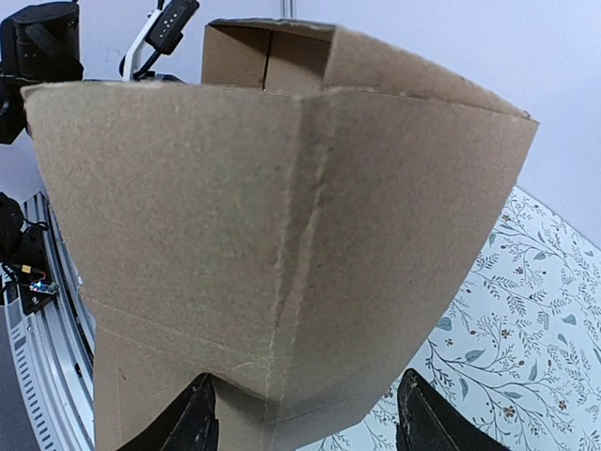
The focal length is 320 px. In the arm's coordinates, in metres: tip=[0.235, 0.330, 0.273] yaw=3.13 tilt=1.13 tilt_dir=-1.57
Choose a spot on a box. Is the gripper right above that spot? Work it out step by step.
Box: at (276, 223)
Spot straight below the gripper: (312, 431)
Error right in the image ≈ -0.003 m
Error up in the image ≈ 0.018 m
Image right, in the arm's axes = (cos(yaw), sin(yaw)) = (cos(3.13), sin(3.13)) = (-1.000, 0.012)
Image up, in the arm's axes = (-sin(yaw), cos(yaw)) = (-0.012, -1.000)
Move = error right × image right + error up × image up = -0.003 × (-1.000, 0.012) + 0.018 × (-0.012, -1.000) = (0.003, -0.018) m
Goal = tip + move = (0.235, 0.330) + (0.003, -0.018) = (0.238, 0.312) m
Length of the move = √(0.003² + (-0.018)²) = 0.018 m
Lined up (within 0.02 m)? 0.018 < 0.02, so yes
